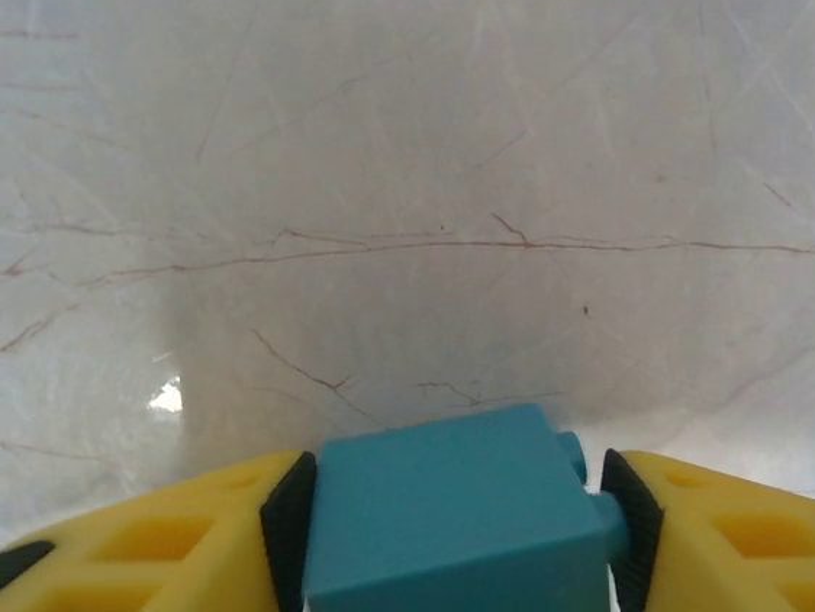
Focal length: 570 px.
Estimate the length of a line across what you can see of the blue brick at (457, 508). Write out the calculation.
Real size: about 4.3 cm
Edge pixels: (313, 508), (619, 508)
Size in pixels = 619 - 313 = 306 px
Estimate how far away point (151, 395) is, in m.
0.090
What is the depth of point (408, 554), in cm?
6.9
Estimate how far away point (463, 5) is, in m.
0.081
